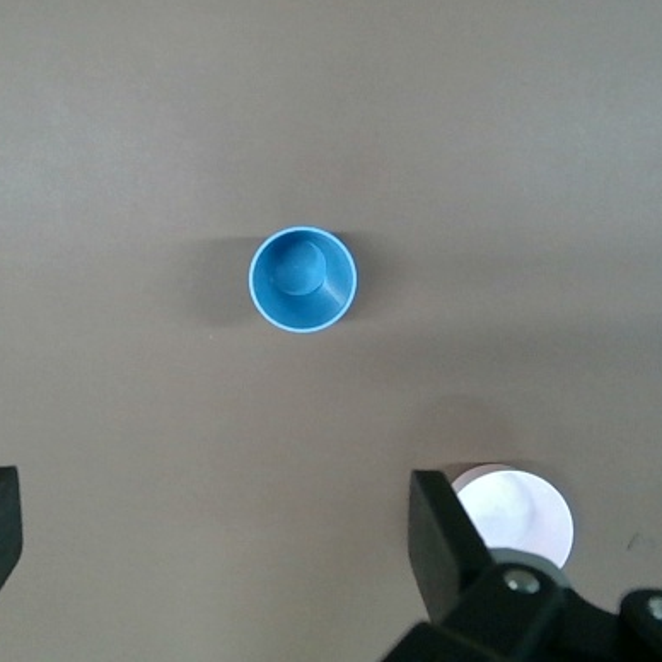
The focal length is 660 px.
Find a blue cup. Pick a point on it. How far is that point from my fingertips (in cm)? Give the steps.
Where the fingertips would meet: at (214, 509), depth ≈ 16.4 cm
Blue cup: at (302, 278), depth ≈ 61.0 cm
Forward = object depth - fingertip depth = 61.0 - 16.4 = 44.6 cm
Right of the fingertips ≈ 5.3 cm
Down from the fingertips ≈ -4.5 cm
Total distance = √(forward² + right² + down²) = √(44.6² + 5.3² + (-4.5)²) = 45.1 cm
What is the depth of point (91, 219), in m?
0.621
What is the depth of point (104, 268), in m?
0.625
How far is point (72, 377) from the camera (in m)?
0.634
